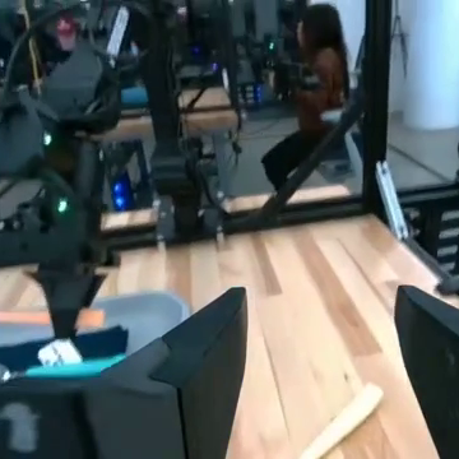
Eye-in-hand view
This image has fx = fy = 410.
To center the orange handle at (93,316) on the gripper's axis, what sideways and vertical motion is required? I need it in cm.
It's 22.1 cm to the left and 18.2 cm down.
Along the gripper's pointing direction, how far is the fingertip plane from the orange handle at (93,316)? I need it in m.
0.292 m.
